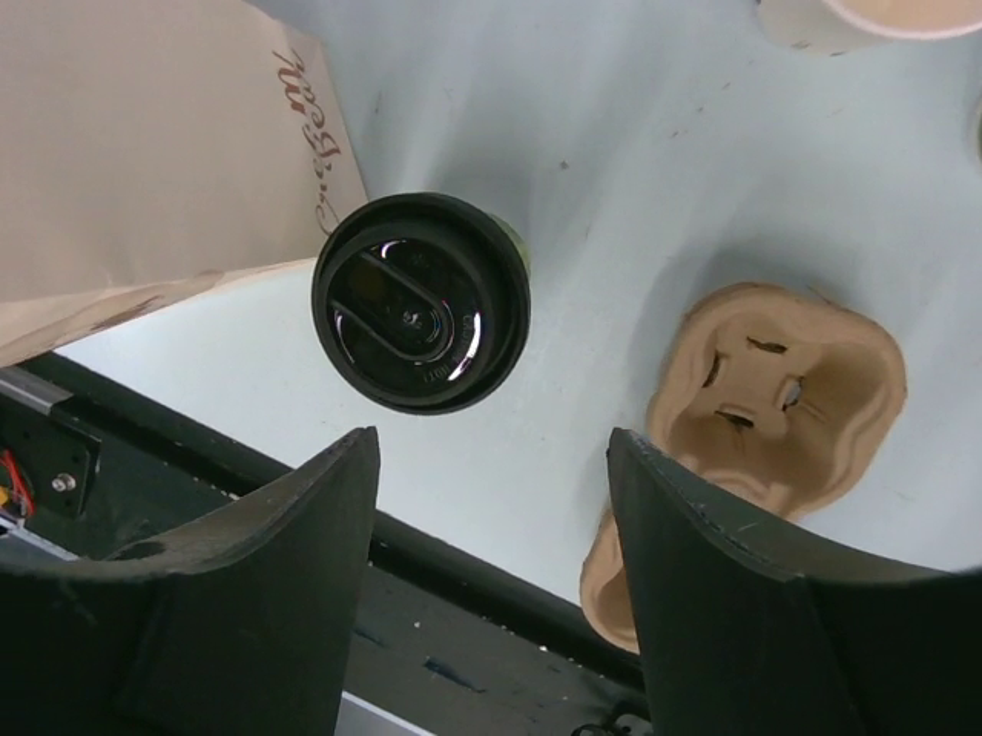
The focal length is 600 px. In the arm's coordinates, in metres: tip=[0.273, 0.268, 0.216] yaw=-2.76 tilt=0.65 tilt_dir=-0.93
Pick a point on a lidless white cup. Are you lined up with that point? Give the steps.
Lidless white cup: at (820, 26)
Going straight down, the gripper lands at: (559, 303)
Offset right in the picture: about 0.099 m
Offset up in the picture: about 0.115 m
Picture right, in the arm's axes = (cos(yaw), sin(yaw)) = (cos(-2.76), sin(-2.76)) = (-0.928, -0.372)
Picture up, in the arm's axes = (-sin(yaw), cos(yaw)) = (0.372, -0.928)
Move = offset right * picture right + offset up * picture up = 0.099 * (-0.928, -0.372) + 0.115 * (0.372, -0.928) = (-0.049, -0.144) m
New position = tip + move = (0.273, 0.268) + (-0.049, -0.144) = (0.224, 0.124) m
Length of the move = sqrt((-0.049)^2 + (-0.144)^2) = 0.152 m
Lined up (within 0.02 m)? 0.152 >= 0.02, so no
